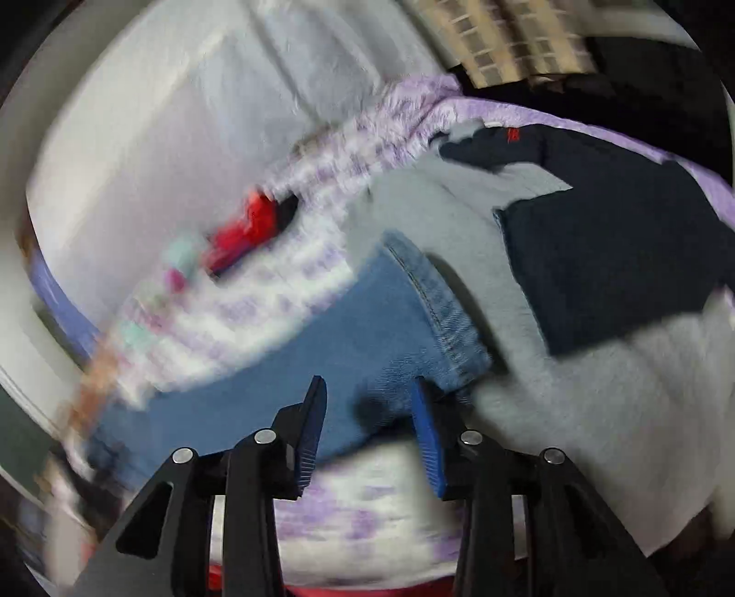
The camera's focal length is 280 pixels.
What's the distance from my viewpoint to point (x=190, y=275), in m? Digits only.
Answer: 0.77
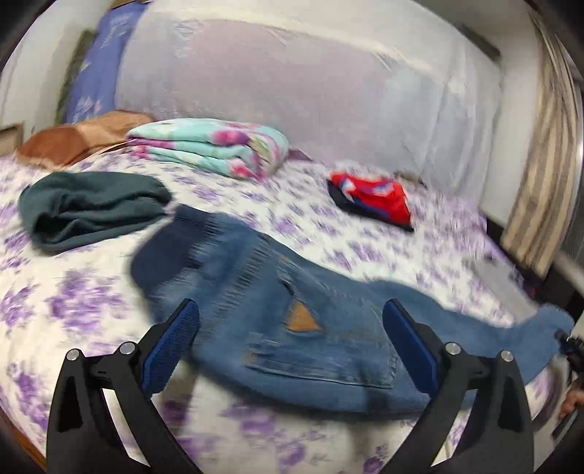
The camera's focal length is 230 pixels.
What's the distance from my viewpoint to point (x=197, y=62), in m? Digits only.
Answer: 0.67
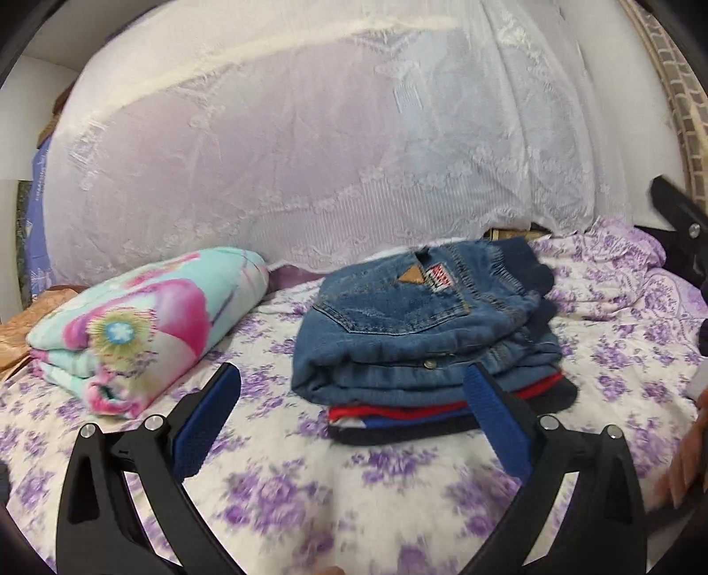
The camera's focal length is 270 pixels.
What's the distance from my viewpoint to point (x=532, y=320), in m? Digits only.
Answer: 0.19
